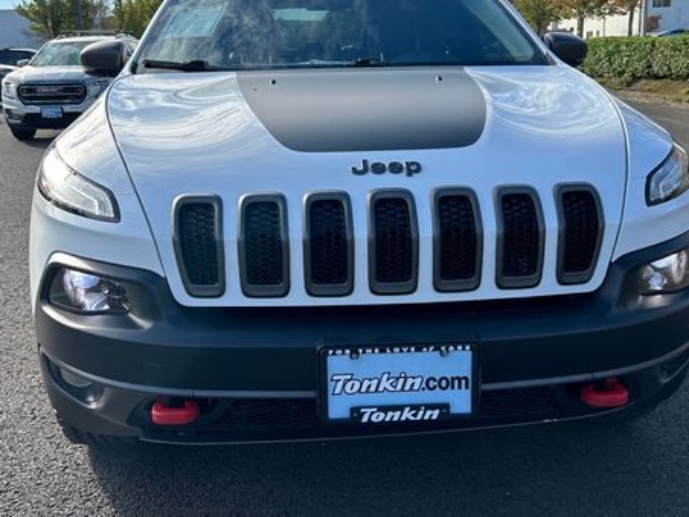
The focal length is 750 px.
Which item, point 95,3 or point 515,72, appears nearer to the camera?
point 515,72

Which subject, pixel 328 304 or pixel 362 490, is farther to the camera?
pixel 362 490

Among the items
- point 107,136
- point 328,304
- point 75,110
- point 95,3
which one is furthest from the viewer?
point 95,3

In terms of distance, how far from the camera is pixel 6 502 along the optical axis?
2.40 metres

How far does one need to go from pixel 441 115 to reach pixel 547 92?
0.55 m

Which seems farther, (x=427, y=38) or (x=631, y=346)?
(x=427, y=38)

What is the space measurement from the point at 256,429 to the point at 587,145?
1.25 meters

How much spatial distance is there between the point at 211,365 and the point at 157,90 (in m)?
1.29

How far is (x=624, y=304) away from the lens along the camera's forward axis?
205cm

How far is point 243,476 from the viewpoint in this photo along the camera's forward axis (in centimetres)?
254

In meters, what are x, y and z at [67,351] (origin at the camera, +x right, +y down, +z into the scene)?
(-0.75, 0.25, 2.04)

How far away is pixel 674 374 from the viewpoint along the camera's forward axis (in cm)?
221

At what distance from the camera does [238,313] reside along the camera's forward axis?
1992 mm

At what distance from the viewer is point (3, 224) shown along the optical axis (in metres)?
6.24

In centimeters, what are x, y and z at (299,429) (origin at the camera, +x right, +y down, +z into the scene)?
(-12, 46, 201)

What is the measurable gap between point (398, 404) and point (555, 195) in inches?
27.5

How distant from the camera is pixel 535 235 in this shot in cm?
199

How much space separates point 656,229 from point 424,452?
112 centimetres

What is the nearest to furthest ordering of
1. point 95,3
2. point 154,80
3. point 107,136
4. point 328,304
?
point 328,304
point 107,136
point 154,80
point 95,3

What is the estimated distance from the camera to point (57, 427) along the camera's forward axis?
2881 millimetres

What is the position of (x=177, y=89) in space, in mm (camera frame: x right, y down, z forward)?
(-621, -630, 2766)

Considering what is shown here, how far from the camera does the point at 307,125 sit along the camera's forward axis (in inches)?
88.5

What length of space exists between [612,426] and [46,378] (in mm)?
1993
